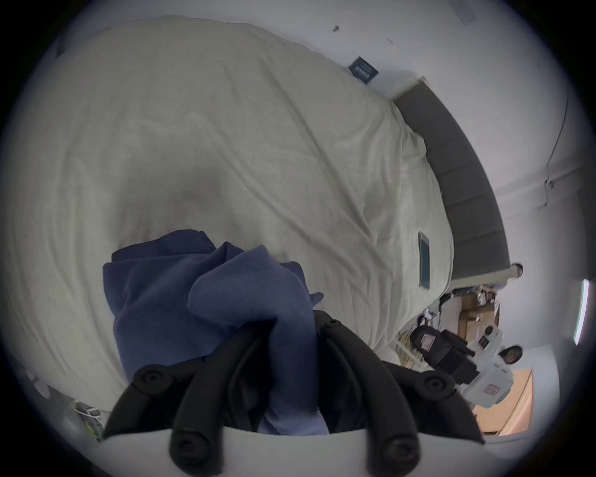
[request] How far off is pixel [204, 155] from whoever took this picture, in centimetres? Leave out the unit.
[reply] 17.5
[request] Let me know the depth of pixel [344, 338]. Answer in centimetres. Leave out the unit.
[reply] 7.3
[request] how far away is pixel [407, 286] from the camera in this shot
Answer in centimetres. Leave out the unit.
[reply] 35.3
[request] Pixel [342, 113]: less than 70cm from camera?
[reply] Yes.
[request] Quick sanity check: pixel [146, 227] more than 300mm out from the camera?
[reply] No.
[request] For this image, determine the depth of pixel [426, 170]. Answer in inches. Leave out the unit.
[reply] 23.9
